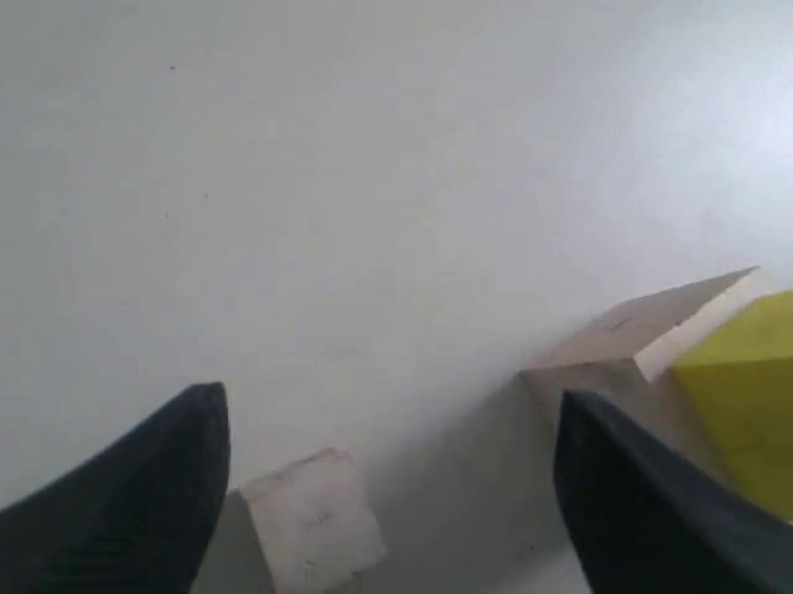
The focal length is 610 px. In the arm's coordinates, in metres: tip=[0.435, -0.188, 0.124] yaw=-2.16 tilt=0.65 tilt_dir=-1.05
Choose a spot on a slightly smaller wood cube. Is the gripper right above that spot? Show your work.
Slightly smaller wood cube: at (315, 522)
Where the gripper would land: (286, 415)
Gap right in the picture ~ 0.005 m
Gap up in the picture ~ -0.035 m
Picture right, in the arm's axes = (cos(yaw), sin(yaw)) = (cos(-2.16), sin(-2.16)) = (-0.556, -0.831)
Picture up, in the arm's axes = (-sin(yaw), cos(yaw)) = (0.831, -0.556)
Move = gap right * picture right + gap up * picture up = 0.005 * (-0.556, -0.831) + (-0.035) * (0.831, -0.556) = (-0.032, 0.015) m
Target = tip + move = (0.435, -0.188) + (-0.032, 0.015) = (0.403, -0.173) m
Distance to move = sqrt((-0.032)**2 + 0.015**2) = 0.035 m
Lined up (within 0.02 m)? 0.035 >= 0.02, so no
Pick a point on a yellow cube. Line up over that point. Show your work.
Yellow cube: at (736, 374)
Where the gripper would land: (286, 415)
Gap right in the picture ~ 0.126 m
Gap up in the picture ~ 0.016 m
Picture right, in the arm's axes = (cos(yaw), sin(yaw)) = (cos(-2.16), sin(-2.16)) = (-0.556, -0.831)
Picture up, in the arm's axes = (-sin(yaw), cos(yaw)) = (0.831, -0.556)
Move = gap right * picture right + gap up * picture up = 0.126 * (-0.556, -0.831) + 0.016 * (0.831, -0.556) = (-0.057, -0.114) m
Target = tip + move = (0.435, -0.188) + (-0.057, -0.114) = (0.378, -0.302) m
Distance to move = sqrt((-0.057)**2 + (-0.114)**2) = 0.127 m
Lined up already (within 0.02 m)? 0.127 >= 0.02, so no
